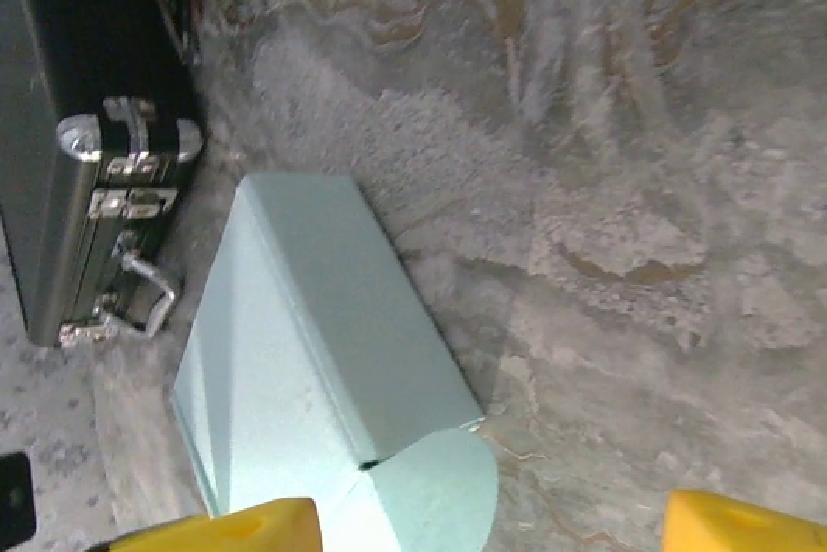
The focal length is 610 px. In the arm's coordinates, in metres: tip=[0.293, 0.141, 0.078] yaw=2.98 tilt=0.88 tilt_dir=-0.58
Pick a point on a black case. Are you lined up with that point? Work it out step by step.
Black case: at (95, 140)
Spot straight below the gripper: (701, 424)
Error right in the image ≈ -0.269 m
Error up in the image ≈ 0.087 m
Image right, in the arm's axes = (cos(yaw), sin(yaw)) = (cos(2.98), sin(2.98)) = (-0.987, 0.161)
Image up, in the arm's axes = (-sin(yaw), cos(yaw)) = (-0.161, -0.987)
Move = error right × image right + error up × image up = -0.269 × (-0.987, 0.161) + 0.087 × (-0.161, -0.987) = (0.251, -0.129) m
Goal = tip + move = (0.293, 0.141) + (0.251, -0.129) = (0.544, 0.012) m
Length of the move = √(0.251² + (-0.129)²) = 0.282 m
Lined up (within 0.02 m)? 0.282 ≥ 0.02, so no
